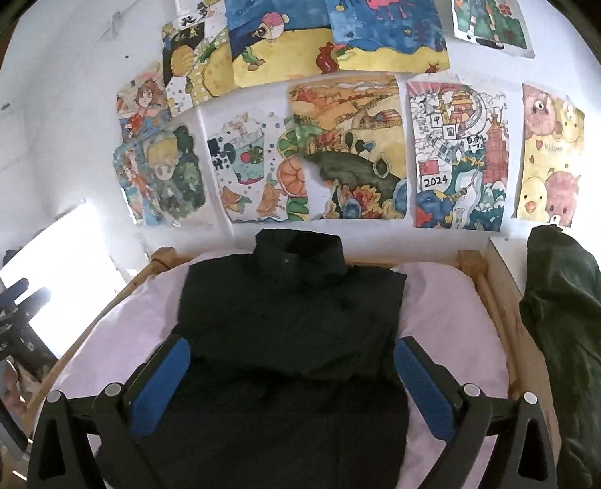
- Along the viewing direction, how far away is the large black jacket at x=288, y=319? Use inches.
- Somewhere near 18.7in.
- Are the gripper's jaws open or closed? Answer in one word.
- Open
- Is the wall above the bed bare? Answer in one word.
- No
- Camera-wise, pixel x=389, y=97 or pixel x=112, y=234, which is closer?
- Pixel x=389, y=97, I think.
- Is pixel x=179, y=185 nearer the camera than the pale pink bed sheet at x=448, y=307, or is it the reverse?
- That would be the pale pink bed sheet at x=448, y=307.
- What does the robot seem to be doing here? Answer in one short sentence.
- It seems to be handling or folding a dark garment laid out on a pale pink surface.
